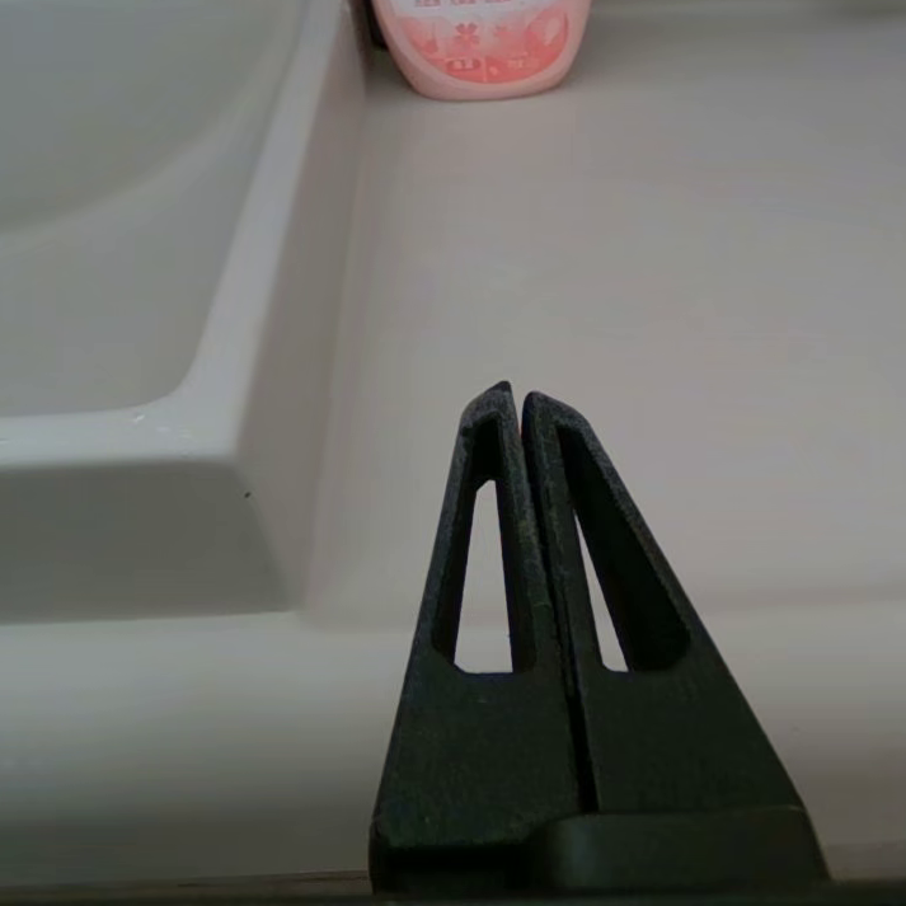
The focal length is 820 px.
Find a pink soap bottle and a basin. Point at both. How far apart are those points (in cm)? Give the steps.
Pink soap bottle: at (482, 43), depth ~ 38.8 cm
Basin: at (36, 170), depth ~ 42.0 cm
Difference in the image plane ~ 23.6 cm
Depth difference = 42.0 - 38.8 = 3.2 cm
Total distance = sqrt(difference in the image plane**2 + depth difference**2) = sqrt(23.6**2 + 3.2**2) = 23.8 cm
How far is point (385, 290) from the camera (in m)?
0.30
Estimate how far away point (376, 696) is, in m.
0.19
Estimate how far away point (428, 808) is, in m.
0.07
